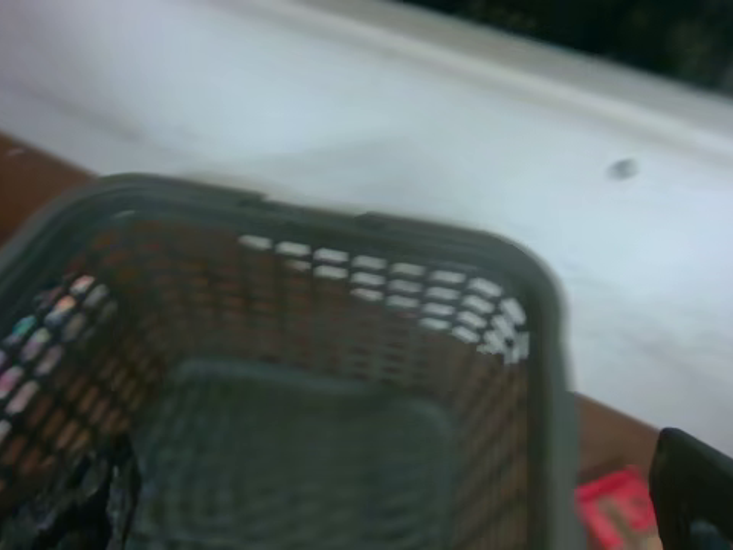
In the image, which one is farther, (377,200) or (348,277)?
(377,200)

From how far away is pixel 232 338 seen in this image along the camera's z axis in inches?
23.24

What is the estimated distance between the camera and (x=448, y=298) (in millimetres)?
475

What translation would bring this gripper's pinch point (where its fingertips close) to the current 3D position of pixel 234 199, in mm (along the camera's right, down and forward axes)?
(-123, -102, 356)

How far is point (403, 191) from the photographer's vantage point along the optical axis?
1.855 feet

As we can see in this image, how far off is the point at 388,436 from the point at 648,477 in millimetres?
508

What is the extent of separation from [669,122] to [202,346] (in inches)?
21.08

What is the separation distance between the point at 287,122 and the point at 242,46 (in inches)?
3.62

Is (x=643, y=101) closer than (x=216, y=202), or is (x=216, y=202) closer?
(x=643, y=101)

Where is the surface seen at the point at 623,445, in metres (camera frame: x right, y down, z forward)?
(0.325, 0.215, 0.603)

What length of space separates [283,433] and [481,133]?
38.8 centimetres

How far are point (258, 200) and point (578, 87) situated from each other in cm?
28.9

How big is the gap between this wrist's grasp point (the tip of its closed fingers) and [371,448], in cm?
49.3

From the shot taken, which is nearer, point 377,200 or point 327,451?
point 327,451

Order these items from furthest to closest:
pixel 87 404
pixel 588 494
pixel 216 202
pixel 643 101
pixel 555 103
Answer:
1. pixel 588 494
2. pixel 87 404
3. pixel 216 202
4. pixel 555 103
5. pixel 643 101

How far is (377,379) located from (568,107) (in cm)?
36.3

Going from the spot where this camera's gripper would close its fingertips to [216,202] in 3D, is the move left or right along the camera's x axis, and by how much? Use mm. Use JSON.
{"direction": "left", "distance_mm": 140}

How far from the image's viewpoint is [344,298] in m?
0.507

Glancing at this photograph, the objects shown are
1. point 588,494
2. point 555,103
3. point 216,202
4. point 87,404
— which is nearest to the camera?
point 555,103

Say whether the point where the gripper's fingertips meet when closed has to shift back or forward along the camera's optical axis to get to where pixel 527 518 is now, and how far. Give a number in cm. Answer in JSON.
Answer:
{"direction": "forward", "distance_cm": 21.2}

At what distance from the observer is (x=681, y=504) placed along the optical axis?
0.246ft

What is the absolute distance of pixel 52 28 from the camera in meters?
0.686

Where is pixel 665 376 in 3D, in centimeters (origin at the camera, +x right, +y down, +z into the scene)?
(34.8, 11.8, 55.2)

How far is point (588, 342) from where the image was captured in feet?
1.898

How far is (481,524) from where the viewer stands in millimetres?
395

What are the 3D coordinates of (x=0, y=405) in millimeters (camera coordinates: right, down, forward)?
(-274, 98, 389)

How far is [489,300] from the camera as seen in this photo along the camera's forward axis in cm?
45.3
